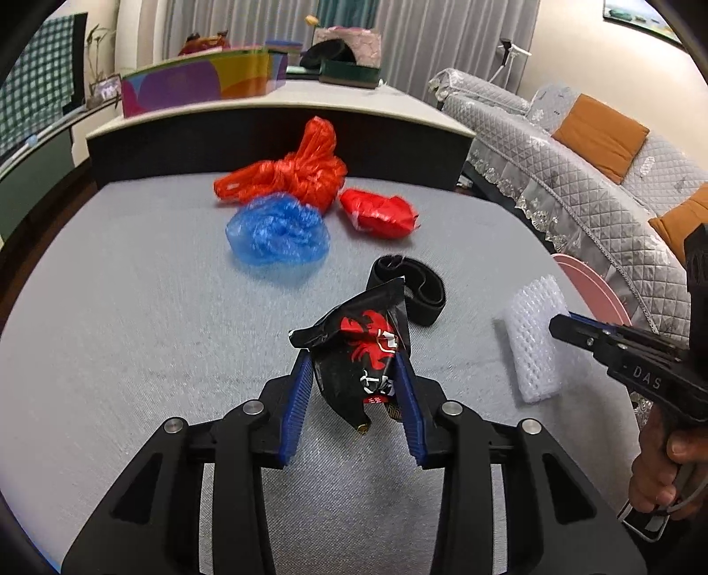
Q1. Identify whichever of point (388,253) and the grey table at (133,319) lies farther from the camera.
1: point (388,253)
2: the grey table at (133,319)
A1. 1

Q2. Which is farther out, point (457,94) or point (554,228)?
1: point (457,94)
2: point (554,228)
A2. 1

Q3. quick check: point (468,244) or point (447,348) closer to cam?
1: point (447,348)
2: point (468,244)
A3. 1

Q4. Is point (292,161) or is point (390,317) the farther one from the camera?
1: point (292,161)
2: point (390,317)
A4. 1

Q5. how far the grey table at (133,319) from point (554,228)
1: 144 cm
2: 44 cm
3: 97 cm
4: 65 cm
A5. 3

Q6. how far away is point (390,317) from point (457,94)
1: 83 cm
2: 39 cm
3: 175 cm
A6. 3

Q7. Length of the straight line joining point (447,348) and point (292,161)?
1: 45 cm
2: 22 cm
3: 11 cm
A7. 2

